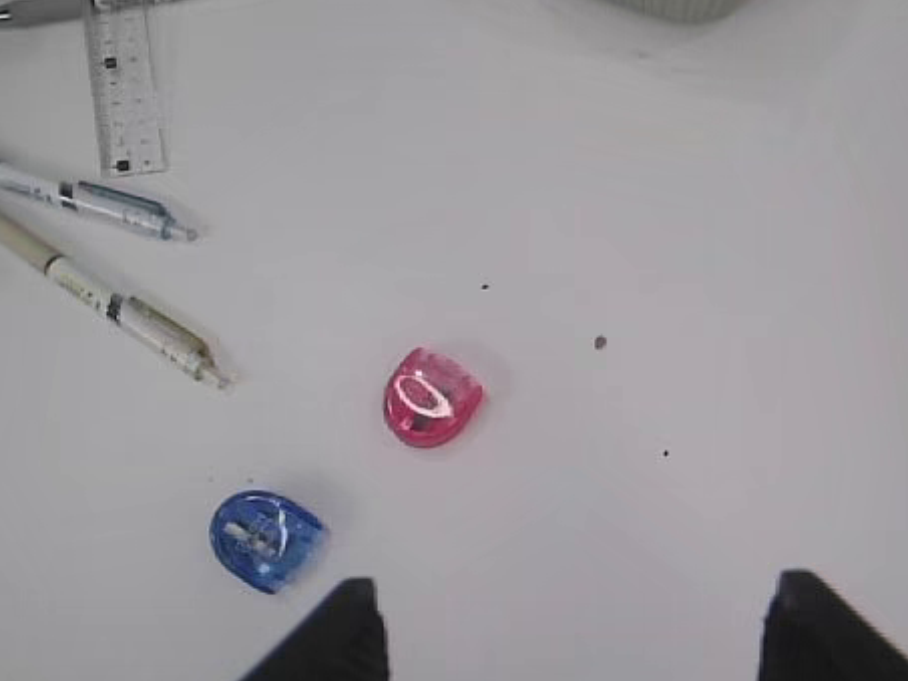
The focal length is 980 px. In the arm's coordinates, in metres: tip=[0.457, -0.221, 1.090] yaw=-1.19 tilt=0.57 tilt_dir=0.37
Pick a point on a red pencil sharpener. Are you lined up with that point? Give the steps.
Red pencil sharpener: at (434, 398)
Going straight down, the gripper lands at: (552, 554)
Error right in the image: about -0.050 m
Error up in the image: about 0.066 m
Image right, in the arm's axes = (cos(yaw), sin(yaw)) = (cos(-1.19), sin(-1.19)) = (0.372, -0.928)
Image up, in the arm's axes = (-sin(yaw), cos(yaw)) = (0.928, 0.372)
Move = error right * image right + error up * image up = -0.050 * (0.372, -0.928) + 0.066 * (0.928, 0.372) = (0.043, 0.071) m
Target = tip + move = (0.457, -0.221) + (0.043, 0.071) = (0.500, -0.150) m
Distance to move = sqrt(0.043^2 + 0.071^2) = 0.083 m
Lined up (within 0.02 m)? 0.083 >= 0.02, so no
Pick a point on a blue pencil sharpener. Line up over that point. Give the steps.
Blue pencil sharpener: at (264, 535)
Going straight down, the gripper lands at: (552, 554)
Error right in the image: about -0.118 m
Error up in the image: about 0.010 m
Image right, in the arm's axes = (cos(yaw), sin(yaw)) = (cos(-1.19), sin(-1.19)) = (0.372, -0.928)
Image up, in the arm's axes = (-sin(yaw), cos(yaw)) = (0.928, 0.372)
Move = error right * image right + error up * image up = -0.118 * (0.372, -0.928) + 0.010 * (0.928, 0.372) = (-0.035, 0.113) m
Target = tip + move = (0.457, -0.221) + (-0.035, 0.113) = (0.422, -0.108) m
Distance to move = sqrt((-0.035)^2 + 0.113^2) = 0.118 m
Lined up to begin with (within 0.02 m)? 0.118 >= 0.02, so no
